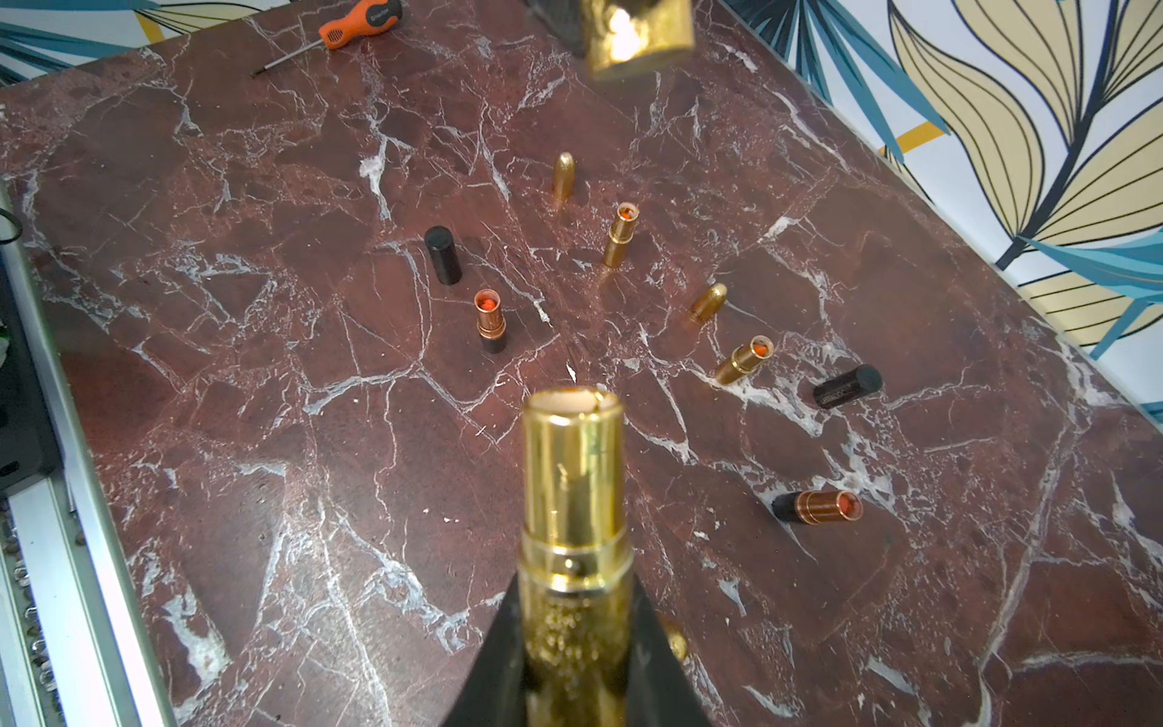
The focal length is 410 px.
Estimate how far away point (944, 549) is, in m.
0.305
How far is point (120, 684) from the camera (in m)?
0.230
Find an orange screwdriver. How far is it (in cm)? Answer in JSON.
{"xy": [337, 36], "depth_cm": 40.3}
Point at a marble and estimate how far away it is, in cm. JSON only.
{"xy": [296, 402], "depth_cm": 29.2}
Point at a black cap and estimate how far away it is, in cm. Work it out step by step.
Pixel: (438, 238)
Edge pixels: (434, 227), (453, 284)
Span in pixels = sqrt((453 - 434)**2 + (284 - 227)**2) = 60 px
Real span ~ 4.6 cm
Depth = focal length * real span / span in pixels = 410 * 4.6 / 60 = 31.4 cm
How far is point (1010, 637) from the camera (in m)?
0.289
